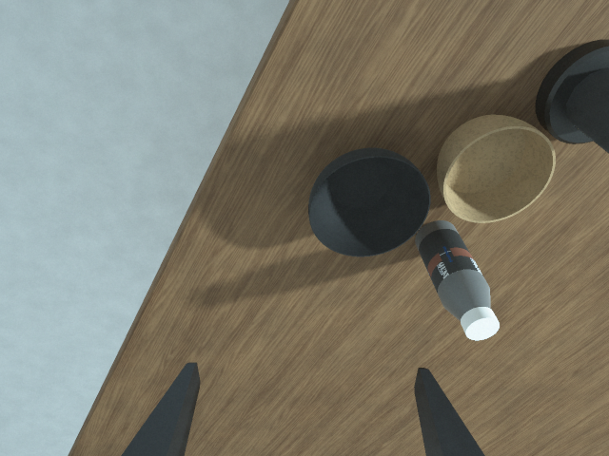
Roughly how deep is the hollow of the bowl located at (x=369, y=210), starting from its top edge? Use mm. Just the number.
46
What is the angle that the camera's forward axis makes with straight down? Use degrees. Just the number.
38
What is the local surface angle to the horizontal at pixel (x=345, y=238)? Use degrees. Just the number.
69
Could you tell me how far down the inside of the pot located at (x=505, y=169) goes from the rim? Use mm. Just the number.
39
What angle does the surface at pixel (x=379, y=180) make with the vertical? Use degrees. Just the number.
90
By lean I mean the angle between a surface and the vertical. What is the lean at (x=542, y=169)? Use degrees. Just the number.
4
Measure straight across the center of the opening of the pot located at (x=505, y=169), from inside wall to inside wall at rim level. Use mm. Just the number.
97
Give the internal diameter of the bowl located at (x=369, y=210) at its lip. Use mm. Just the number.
108
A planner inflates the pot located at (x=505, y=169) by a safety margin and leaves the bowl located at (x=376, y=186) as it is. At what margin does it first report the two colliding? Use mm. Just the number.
15
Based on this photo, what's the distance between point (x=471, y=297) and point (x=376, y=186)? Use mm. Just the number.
137
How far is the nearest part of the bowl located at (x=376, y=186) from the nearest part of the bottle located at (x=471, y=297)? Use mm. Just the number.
42
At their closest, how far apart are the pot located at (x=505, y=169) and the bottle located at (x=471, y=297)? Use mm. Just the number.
29
